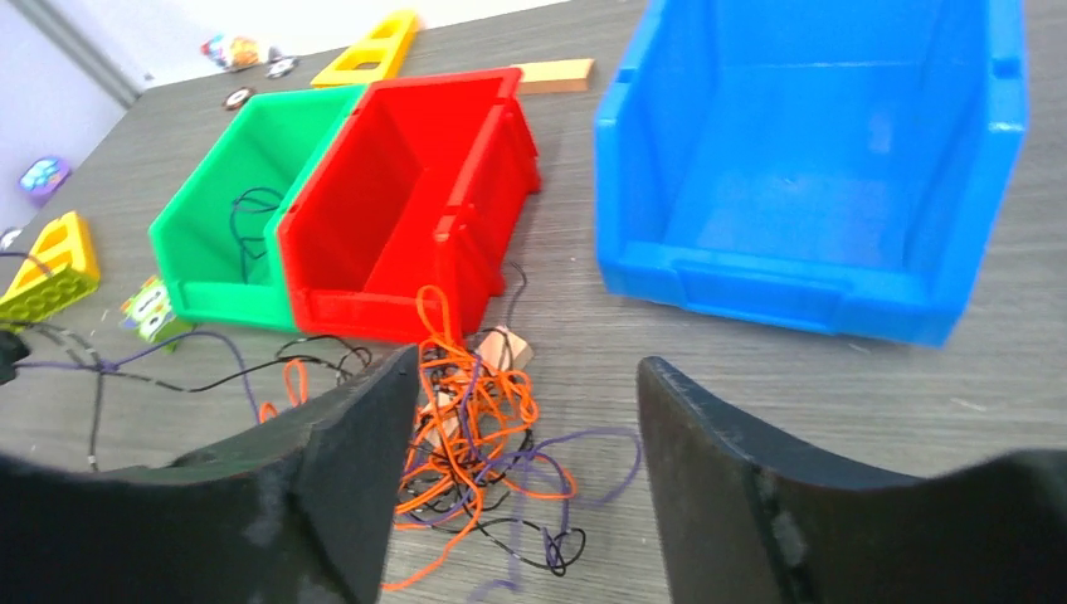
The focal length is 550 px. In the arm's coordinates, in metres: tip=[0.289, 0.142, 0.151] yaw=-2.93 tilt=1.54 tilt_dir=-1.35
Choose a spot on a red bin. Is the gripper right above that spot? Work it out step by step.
Red bin: pixel (398, 223)
Going straight down, the gripper lands at: (622, 511)
Gap right in the image ≈ -0.146 m
Gap up in the image ≈ 0.221 m
Image right, in the arm's axes = (cos(yaw), sin(yaw)) = (cos(-2.93), sin(-2.93)) = (-0.978, -0.210)
Image up, in the arm's axes = (-sin(yaw), cos(yaw)) = (0.210, -0.978)
Move = gap right × image right + gap up × image up = -0.146 × (-0.978, -0.210) + 0.221 × (0.210, -0.978) = (0.189, -0.185) m
Goal = tip + move = (0.289, 0.142) + (0.189, -0.185) = (0.478, -0.043) m
Distance to move = √(0.189² + (-0.185)²) = 0.264 m
Lined up (within 0.02 m)? 0.264 ≥ 0.02, so no
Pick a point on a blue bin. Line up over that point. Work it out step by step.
Blue bin: pixel (813, 122)
Going straight down, the gripper lands at: (622, 511)
Gap right in the image ≈ 0.149 m
Gap up in the image ≈ 0.226 m
Image right, in the arm's axes = (cos(yaw), sin(yaw)) = (cos(-2.93), sin(-2.93)) = (-0.978, -0.210)
Image up, in the arm's axes = (-sin(yaw), cos(yaw)) = (0.210, -0.978)
Move = gap right × image right + gap up × image up = 0.149 × (-0.978, -0.210) + 0.226 × (0.210, -0.978) = (-0.098, -0.252) m
Goal = tip + move = (0.289, 0.142) + (-0.098, -0.252) = (0.191, -0.110) m
Distance to move = √((-0.098)² + (-0.252)²) = 0.270 m
Lined up already (within 0.02 m)? 0.270 ≥ 0.02, so no
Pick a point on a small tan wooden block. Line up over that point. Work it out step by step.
Small tan wooden block: pixel (550, 76)
Going straight down, the gripper lands at: (622, 511)
Gap right in the image ≈ -0.021 m
Gap up in the image ≈ 0.342 m
Image right, in the arm's axes = (cos(yaw), sin(yaw)) = (cos(-2.93), sin(-2.93)) = (-0.978, -0.210)
Image up, in the arm's axes = (-sin(yaw), cos(yaw)) = (0.210, -0.978)
Move = gap right × image right + gap up × image up = -0.021 × (-0.978, -0.210) + 0.342 × (0.210, -0.978) = (0.092, -0.330) m
Goal = tip + move = (0.289, 0.142) + (0.092, -0.330) = (0.381, -0.188) m
Distance to move = √(0.092² + (-0.330)²) = 0.343 m
Lined up already (within 0.02 m)? 0.343 ≥ 0.02, so no
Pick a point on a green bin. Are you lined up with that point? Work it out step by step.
Green bin: pixel (213, 229)
Going straight down, the gripper lands at: (622, 511)
Gap right in the image ≈ -0.275 m
Gap up in the image ≈ 0.213 m
Image right, in the arm's axes = (cos(yaw), sin(yaw)) = (cos(-2.93), sin(-2.93)) = (-0.978, -0.210)
Image up, in the arm's axes = (-sin(yaw), cos(yaw)) = (0.210, -0.978)
Move = gap right × image right + gap up × image up = -0.275 × (-0.978, -0.210) + 0.213 × (0.210, -0.978) = (0.314, -0.151) m
Goal = tip + move = (0.289, 0.142) + (0.314, -0.151) = (0.603, -0.009) m
Distance to move = √(0.314² + (-0.151)²) = 0.348 m
Lined up (within 0.02 m)? 0.348 ≥ 0.02, so no
